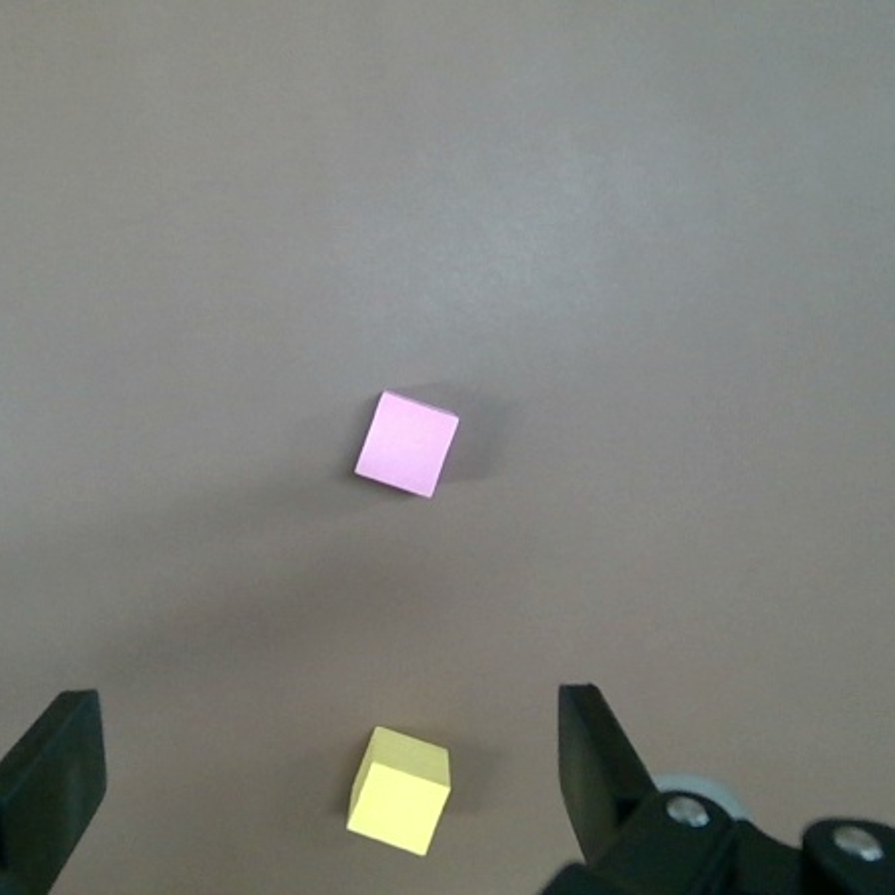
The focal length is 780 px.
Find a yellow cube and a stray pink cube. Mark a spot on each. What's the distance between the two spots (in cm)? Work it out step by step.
Yellow cube: pixel (399, 789), depth ~ 58.4 cm
Stray pink cube: pixel (409, 445), depth ~ 56.3 cm
Difference in the image plane ~ 26.2 cm
Depth difference = 58.4 - 56.3 = 2.1 cm
Total distance = sqrt(difference in the image plane**2 + depth difference**2) = sqrt(26.2**2 + 2.1**2) = 26.3 cm
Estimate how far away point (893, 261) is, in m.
0.596
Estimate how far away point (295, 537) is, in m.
0.630
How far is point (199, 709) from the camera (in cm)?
64.4
